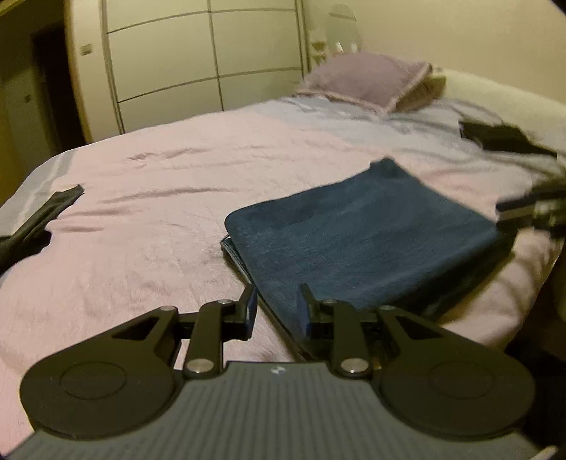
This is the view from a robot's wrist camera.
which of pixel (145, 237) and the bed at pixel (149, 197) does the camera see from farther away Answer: Probably the bed at pixel (149, 197).
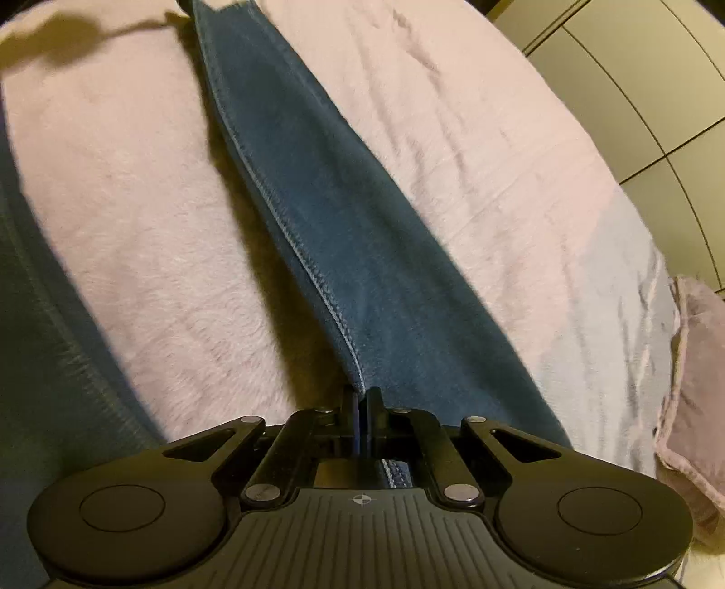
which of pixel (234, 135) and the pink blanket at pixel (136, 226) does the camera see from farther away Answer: Probably pixel (234, 135).
